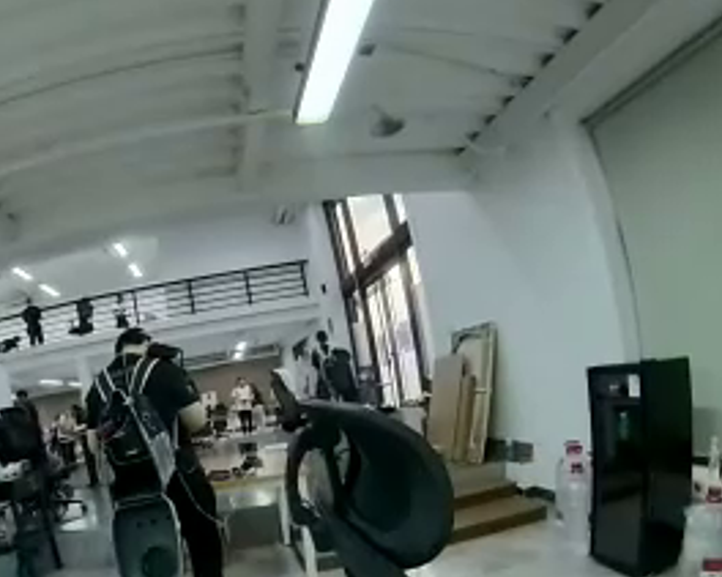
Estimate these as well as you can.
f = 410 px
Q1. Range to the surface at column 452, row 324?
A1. 456.0 centimetres

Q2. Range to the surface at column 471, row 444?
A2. 374.1 centimetres

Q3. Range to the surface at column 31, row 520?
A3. 210.2 centimetres

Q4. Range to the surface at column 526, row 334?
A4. 354.9 centimetres

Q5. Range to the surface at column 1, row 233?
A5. 248.3 centimetres

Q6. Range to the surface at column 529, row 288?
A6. 351.4 centimetres

